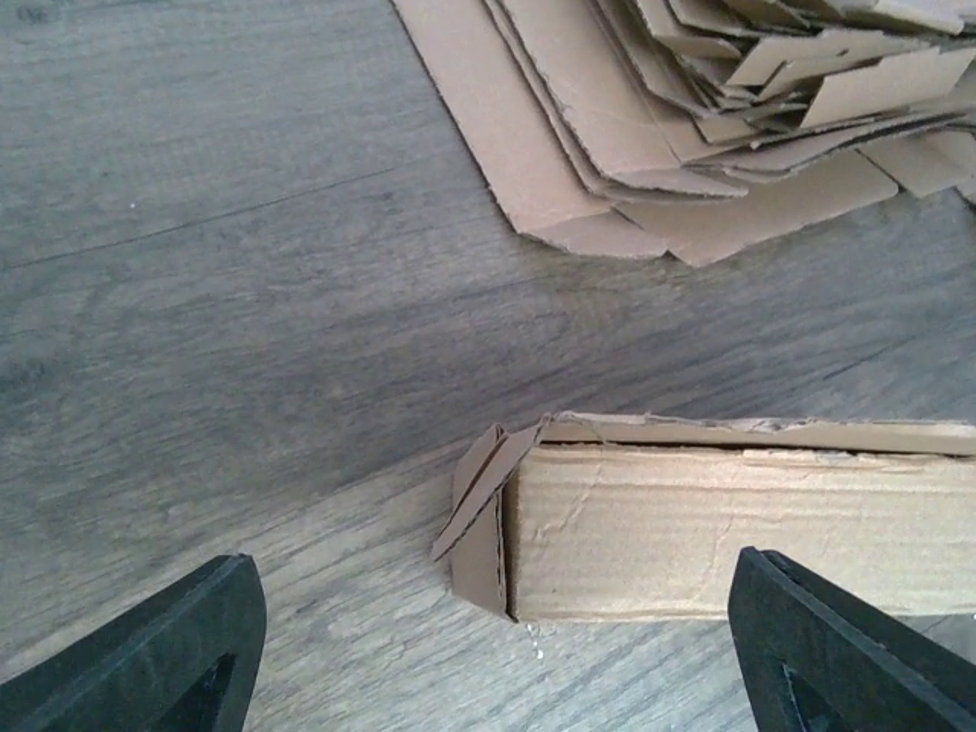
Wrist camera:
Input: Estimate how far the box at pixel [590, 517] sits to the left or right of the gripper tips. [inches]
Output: right 1.0 inches
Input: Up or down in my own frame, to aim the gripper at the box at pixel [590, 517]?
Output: down
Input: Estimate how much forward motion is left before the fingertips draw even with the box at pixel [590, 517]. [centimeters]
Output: 5.8 centimeters
